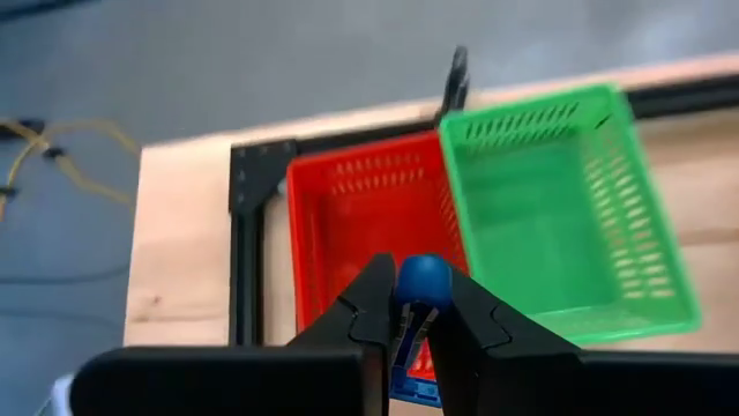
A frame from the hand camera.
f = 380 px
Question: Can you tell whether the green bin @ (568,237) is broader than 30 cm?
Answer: no

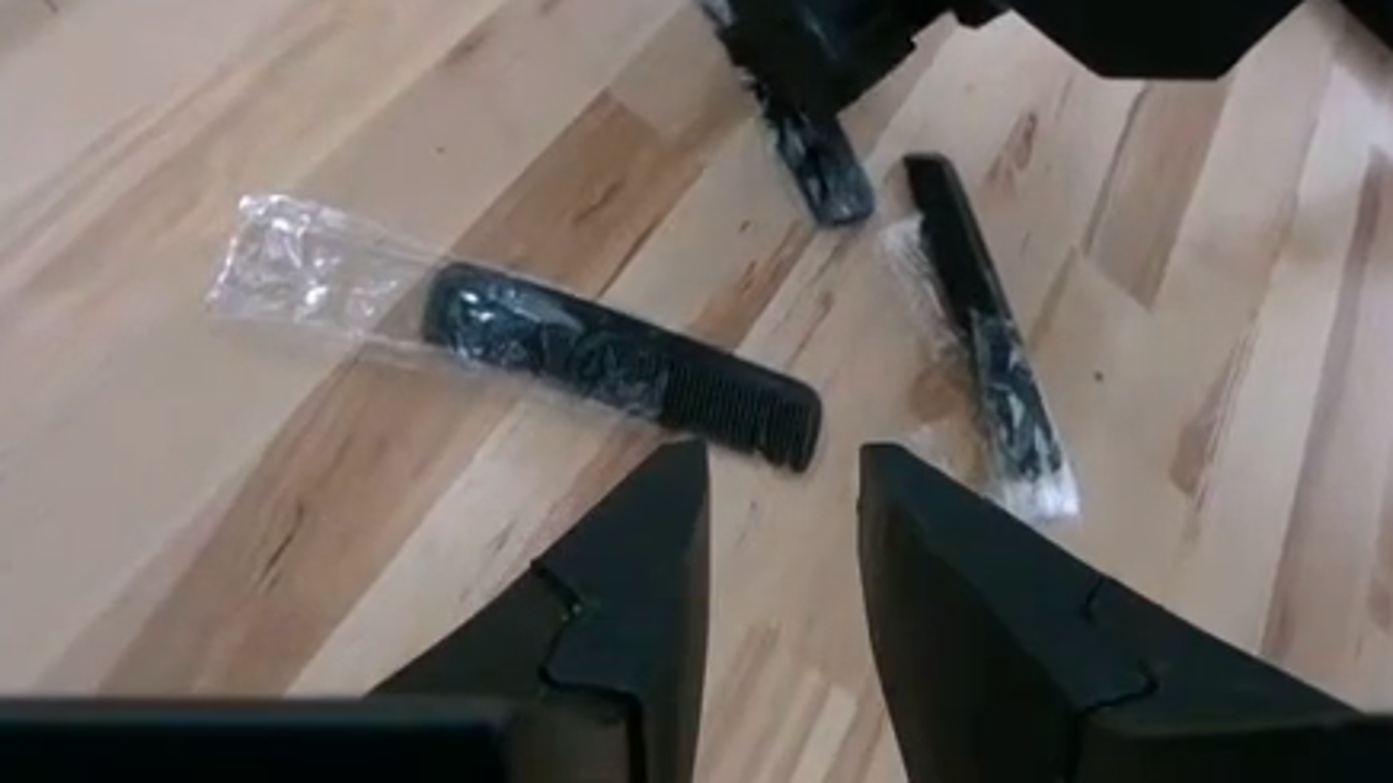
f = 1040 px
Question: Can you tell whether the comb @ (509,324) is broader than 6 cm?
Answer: no

